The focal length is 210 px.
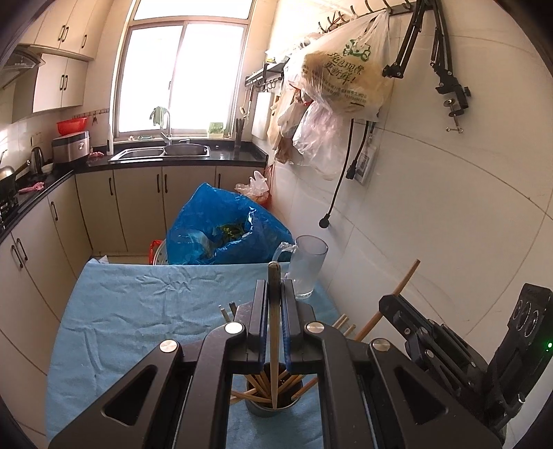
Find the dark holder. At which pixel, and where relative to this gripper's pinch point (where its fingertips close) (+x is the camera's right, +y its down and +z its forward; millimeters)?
(260, 409), offset (-20, 227, 100)

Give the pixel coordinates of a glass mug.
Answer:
(307, 265)

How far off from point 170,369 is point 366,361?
0.223ft

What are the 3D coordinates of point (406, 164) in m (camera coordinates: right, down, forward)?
(0.310, -0.157, 0.413)

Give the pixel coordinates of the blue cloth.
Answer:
(138,311)

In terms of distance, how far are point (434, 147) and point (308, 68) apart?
13.46 inches

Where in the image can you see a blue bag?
(221, 231)

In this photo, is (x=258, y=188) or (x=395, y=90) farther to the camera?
(x=258, y=188)

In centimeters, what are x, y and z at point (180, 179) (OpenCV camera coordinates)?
(-62.2, -34.4, 128.3)

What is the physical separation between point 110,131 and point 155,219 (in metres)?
0.856

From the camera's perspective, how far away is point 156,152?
1.329 m

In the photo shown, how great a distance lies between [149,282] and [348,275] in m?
0.584

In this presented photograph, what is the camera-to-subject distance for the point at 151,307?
1.341 ft

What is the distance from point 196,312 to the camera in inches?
17.07

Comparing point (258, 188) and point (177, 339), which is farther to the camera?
point (258, 188)

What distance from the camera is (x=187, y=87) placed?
4.721 ft

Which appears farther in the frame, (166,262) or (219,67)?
(219,67)

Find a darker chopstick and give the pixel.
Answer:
(273, 311)

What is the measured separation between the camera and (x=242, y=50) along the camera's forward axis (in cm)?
134.7

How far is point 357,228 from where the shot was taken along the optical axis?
23.60 inches

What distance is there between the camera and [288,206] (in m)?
1.079

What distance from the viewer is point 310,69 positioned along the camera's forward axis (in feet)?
1.292
